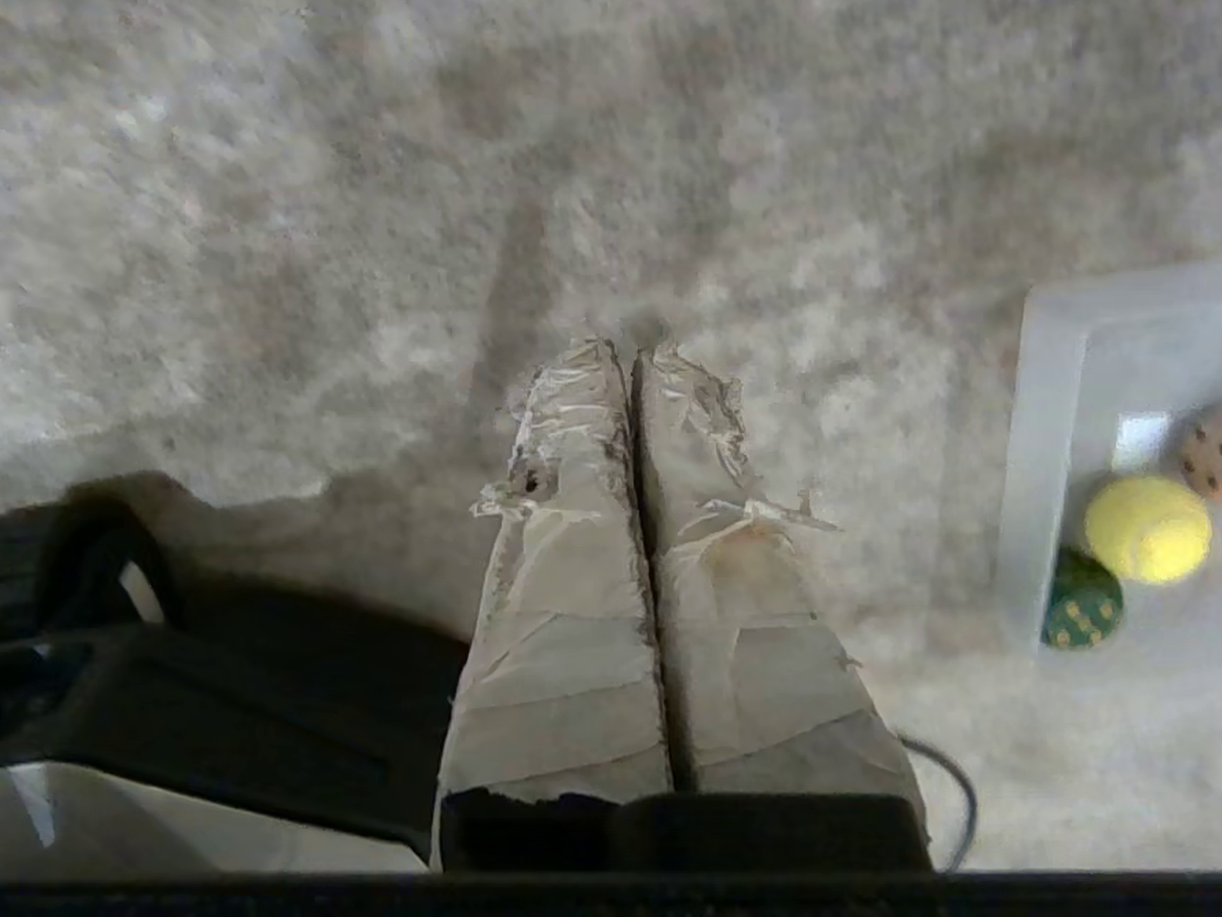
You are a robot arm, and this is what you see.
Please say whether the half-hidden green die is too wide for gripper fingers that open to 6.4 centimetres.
no
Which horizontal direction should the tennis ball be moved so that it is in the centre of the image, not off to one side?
left
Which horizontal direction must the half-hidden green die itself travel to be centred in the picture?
left
